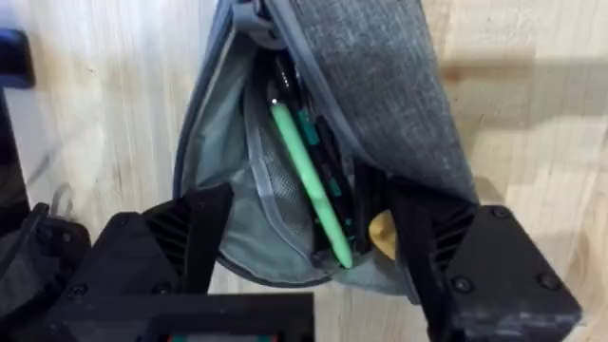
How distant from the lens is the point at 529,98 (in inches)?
7.58

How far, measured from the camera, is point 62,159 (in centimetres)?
30.8

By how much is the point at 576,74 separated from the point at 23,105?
0.408 metres

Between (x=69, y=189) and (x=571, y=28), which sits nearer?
(x=571, y=28)

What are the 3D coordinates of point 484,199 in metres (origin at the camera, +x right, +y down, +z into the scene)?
(0.110, 0.021, 0.216)

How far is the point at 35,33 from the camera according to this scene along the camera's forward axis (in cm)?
27.5

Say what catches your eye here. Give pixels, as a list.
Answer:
- green pen (309,180)

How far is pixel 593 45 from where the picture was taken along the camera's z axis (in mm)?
178

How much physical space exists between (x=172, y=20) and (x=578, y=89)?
0.822ft

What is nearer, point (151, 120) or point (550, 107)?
point (550, 107)

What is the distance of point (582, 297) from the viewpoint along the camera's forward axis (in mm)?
216

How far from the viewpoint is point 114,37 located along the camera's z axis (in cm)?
25.6

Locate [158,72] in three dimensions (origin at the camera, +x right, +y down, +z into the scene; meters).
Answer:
(-0.110, -0.068, 0.255)

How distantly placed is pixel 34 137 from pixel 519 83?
0.380 metres

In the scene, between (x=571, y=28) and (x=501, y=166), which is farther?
(x=501, y=166)

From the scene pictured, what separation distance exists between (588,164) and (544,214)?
0.036m

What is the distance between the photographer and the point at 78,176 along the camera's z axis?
30.8 centimetres

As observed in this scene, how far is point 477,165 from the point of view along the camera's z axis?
0.211 m
